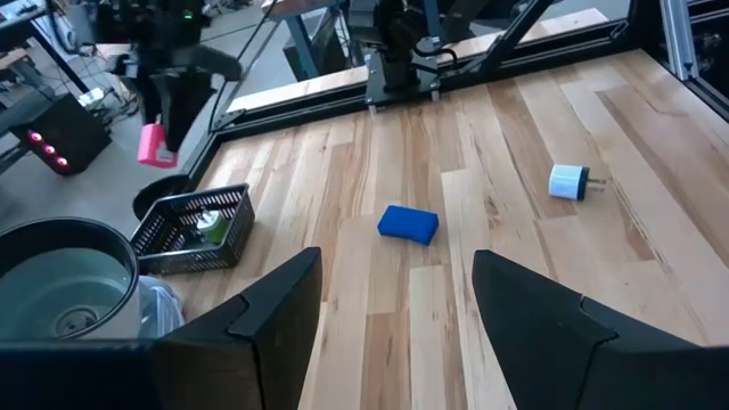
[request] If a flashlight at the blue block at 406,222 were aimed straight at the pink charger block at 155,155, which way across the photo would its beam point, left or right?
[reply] Left
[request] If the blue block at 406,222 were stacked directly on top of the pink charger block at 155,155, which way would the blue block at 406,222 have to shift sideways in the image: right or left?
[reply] Left
